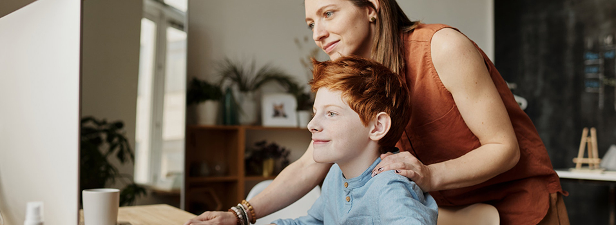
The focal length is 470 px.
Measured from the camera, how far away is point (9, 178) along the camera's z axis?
74cm

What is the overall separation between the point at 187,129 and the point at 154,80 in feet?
2.15

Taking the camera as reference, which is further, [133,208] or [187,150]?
[187,150]

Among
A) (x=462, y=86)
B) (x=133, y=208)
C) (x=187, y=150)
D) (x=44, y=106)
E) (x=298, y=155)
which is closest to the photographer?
(x=44, y=106)

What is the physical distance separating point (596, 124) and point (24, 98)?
4.65 meters

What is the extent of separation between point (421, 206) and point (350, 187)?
0.22m

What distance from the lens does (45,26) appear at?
67 cm

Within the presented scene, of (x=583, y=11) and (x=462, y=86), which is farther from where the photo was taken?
(x=583, y=11)

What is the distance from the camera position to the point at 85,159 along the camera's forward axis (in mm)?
2971

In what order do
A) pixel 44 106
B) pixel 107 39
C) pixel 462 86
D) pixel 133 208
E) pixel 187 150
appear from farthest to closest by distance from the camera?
1. pixel 187 150
2. pixel 107 39
3. pixel 133 208
4. pixel 462 86
5. pixel 44 106

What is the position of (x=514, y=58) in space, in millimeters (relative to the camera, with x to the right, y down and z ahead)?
(2216, -574, 5059)

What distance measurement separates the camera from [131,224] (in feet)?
3.84

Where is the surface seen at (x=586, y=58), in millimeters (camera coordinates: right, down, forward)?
(2563, -492, 4336)

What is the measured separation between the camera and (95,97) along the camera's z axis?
3.03 metres

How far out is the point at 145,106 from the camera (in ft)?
10.8

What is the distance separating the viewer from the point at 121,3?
10.5ft

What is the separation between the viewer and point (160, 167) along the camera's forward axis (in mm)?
3363

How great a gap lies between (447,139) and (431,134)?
1.5 inches

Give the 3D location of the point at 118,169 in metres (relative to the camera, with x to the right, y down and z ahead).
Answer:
(-1.26, 0.38, 3.14)

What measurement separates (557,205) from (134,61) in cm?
283

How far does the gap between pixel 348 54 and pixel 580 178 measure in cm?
270

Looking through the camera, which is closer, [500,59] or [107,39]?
[107,39]

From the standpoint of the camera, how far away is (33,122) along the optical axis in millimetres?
679
